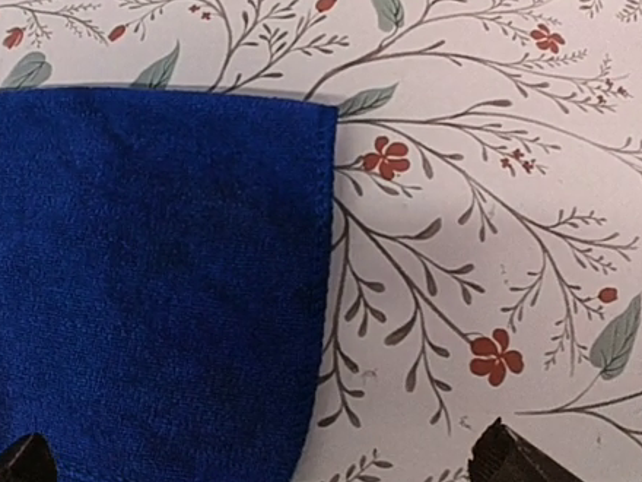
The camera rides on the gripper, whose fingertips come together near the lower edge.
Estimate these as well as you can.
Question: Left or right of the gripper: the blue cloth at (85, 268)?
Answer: With the gripper as reference, the blue cloth sits to the left.

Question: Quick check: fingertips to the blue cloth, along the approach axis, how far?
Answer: Moving straight along its axis, the tool tip reaches the level of the blue cloth after 7.4 cm.

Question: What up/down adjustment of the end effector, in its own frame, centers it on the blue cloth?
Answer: In the eye-in-hand camera, the up/down gap between the gripper's aim and the blue cloth is 0.2 cm up.

